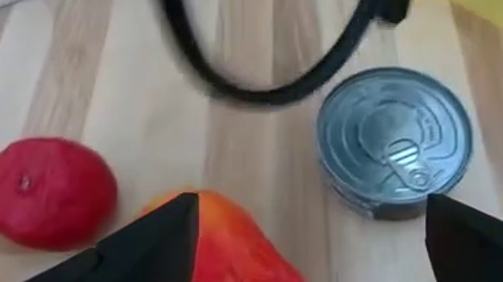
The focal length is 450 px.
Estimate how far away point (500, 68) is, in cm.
29.7
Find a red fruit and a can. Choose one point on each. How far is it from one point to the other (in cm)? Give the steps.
Red fruit: pixel (53, 192), depth: about 22.8 cm
Can: pixel (393, 128), depth: about 24.6 cm
Offset in the image plane: about 18.3 cm
Depth offset = 24.6 - 22.8 = 1.8 cm
Distance = sqrt(offset in the image plane^2 + depth offset^2) = sqrt(18.3^2 + 1.8^2) = 18.4 cm
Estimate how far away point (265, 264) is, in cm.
20.2
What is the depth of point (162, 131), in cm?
30.0
